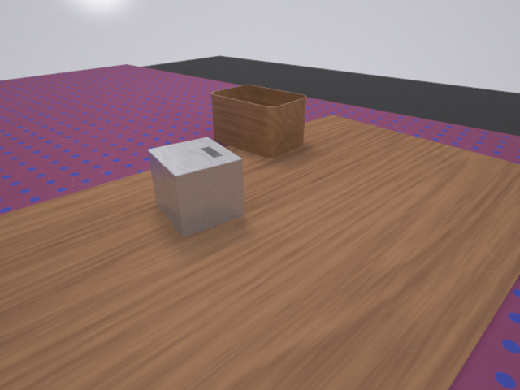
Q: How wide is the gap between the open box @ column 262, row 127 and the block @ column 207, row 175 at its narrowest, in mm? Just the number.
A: 106
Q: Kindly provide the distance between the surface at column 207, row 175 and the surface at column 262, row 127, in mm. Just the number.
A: 173
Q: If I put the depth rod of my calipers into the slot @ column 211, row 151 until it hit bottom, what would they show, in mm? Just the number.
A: 7
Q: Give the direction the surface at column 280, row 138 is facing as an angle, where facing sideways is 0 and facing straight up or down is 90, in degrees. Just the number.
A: 0
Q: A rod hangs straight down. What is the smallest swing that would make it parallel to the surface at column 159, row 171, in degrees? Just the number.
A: 0
